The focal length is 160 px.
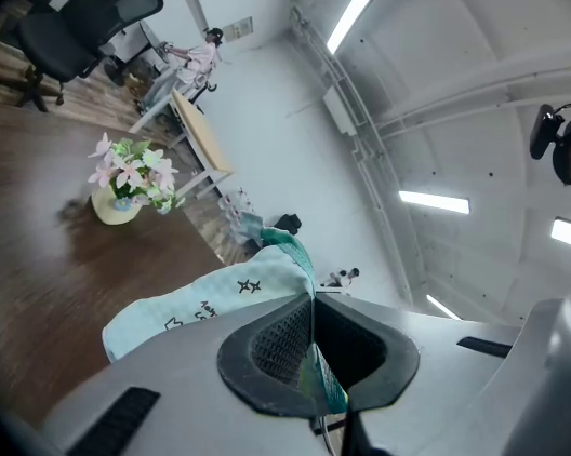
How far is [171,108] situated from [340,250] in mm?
4869

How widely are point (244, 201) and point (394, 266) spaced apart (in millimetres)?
4500

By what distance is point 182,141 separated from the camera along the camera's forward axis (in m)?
2.769

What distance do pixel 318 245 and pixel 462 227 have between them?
3129 mm

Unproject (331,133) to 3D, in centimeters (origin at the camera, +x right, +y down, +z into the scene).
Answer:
(95.9, -205.9, 311.0)

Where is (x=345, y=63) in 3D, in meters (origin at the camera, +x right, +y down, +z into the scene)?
(1.048, -3.180, 2.117)

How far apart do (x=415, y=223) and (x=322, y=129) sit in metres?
3.361

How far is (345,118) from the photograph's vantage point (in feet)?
8.238

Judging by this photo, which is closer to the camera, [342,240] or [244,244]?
[244,244]

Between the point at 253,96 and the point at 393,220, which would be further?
the point at 393,220

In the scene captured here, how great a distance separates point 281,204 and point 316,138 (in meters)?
1.604

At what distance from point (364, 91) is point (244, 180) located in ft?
9.887

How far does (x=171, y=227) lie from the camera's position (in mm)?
522

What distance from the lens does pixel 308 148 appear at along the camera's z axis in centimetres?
317.3

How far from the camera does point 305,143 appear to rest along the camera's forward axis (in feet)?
10.289

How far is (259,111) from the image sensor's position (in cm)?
287.9

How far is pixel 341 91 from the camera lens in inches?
85.34

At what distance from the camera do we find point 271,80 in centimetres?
268.0

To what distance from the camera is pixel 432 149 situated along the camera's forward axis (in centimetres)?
190.4

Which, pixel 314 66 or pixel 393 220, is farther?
pixel 393 220

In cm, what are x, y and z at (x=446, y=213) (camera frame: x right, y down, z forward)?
(320.5, -23.4, 236.7)
